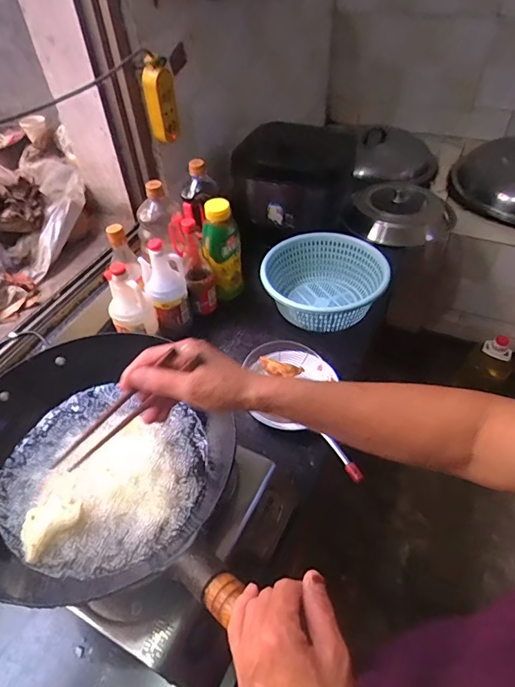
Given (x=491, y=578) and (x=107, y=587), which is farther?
(x=491, y=578)

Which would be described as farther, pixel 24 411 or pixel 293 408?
pixel 24 411

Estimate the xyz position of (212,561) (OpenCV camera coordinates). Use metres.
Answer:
(-0.043, 0.206, 0.413)

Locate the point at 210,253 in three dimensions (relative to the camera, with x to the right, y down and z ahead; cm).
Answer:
(-10.4, -19.8, 96.7)

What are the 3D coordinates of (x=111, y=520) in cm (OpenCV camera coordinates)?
(-17.8, 21.4, 52.6)

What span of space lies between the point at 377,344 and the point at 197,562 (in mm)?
1389

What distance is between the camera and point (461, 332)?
156.6cm

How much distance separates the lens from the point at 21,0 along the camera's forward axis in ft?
2.823

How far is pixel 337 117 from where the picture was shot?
181.6cm

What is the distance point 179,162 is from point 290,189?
0.273 m

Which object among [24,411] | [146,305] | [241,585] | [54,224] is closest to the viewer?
[241,585]

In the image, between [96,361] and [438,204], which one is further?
[438,204]

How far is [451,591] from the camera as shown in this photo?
1304 mm

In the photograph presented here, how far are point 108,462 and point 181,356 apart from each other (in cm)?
24.5

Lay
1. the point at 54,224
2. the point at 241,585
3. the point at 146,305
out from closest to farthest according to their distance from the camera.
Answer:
the point at 241,585 < the point at 146,305 < the point at 54,224

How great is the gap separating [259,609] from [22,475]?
15.78 inches

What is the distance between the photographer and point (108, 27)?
0.790 meters

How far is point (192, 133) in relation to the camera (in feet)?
3.397

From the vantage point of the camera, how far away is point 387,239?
1177 millimetres

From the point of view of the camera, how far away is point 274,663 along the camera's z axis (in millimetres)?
287

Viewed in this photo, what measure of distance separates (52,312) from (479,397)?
77.8 centimetres

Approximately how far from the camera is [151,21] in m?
0.839

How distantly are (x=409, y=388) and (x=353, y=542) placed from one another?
1095 millimetres
